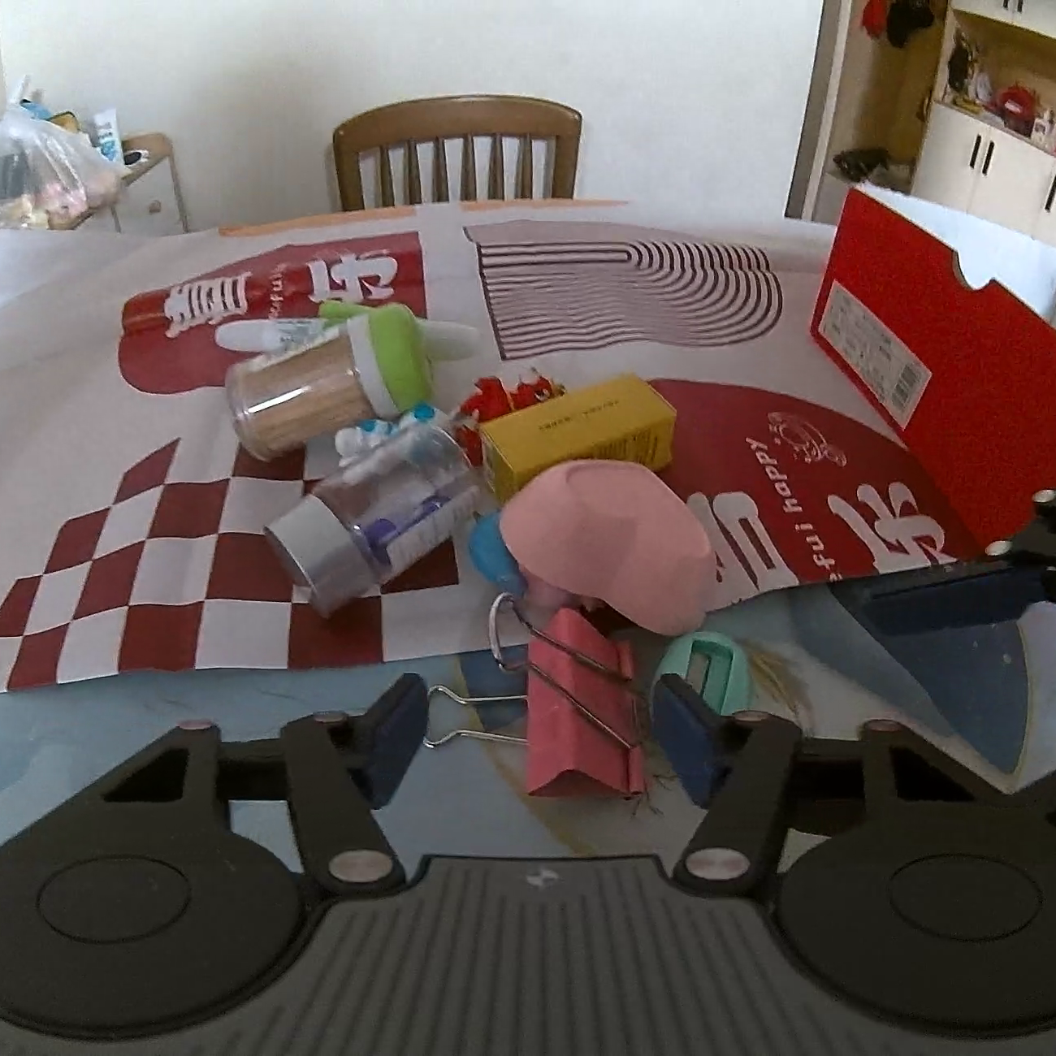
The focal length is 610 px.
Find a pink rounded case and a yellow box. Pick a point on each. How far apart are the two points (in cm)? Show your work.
Pink rounded case: at (606, 551), depth ~ 18.5 cm
Yellow box: at (575, 431), depth ~ 22.4 cm
Offset across the image ~ 4.4 cm
Depth offset = 22.4 - 18.5 = 3.9 cm
Total distance = sqrt(offset across the image**2 + depth offset**2) = sqrt(4.4**2 + 3.9**2) = 5.9 cm
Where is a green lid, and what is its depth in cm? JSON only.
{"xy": [400, 357], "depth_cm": 22.3}
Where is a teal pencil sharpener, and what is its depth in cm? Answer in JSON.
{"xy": [709, 671], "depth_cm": 17.8}
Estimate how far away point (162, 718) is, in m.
0.170
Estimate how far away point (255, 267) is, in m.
0.376
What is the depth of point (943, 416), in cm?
25.8
